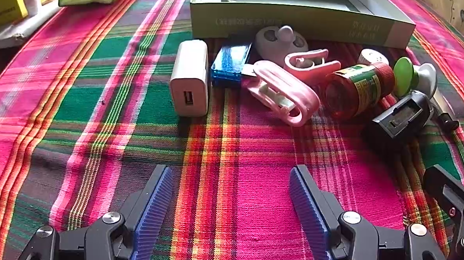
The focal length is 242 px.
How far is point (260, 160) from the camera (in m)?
0.131
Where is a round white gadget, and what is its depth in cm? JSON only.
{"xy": [279, 39], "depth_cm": 18.2}
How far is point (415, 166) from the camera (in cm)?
12.2
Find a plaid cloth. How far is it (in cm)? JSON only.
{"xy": [239, 233], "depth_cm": 10.3}
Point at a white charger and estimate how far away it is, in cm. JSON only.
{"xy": [190, 83], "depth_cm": 13.3}
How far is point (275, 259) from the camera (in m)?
0.094
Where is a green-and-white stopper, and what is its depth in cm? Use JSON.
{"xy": [413, 76], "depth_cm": 14.5}
